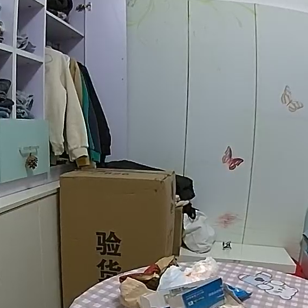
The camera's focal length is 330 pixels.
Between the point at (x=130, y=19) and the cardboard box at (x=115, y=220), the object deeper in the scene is the point at (x=130, y=19).
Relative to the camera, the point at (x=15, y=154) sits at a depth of 1.21 metres.
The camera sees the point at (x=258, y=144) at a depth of 1.90 metres.
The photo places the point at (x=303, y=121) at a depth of 1.85 metres.
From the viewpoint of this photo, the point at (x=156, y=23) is 1.97 metres away.
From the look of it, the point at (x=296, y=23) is 1.83 metres from the camera.
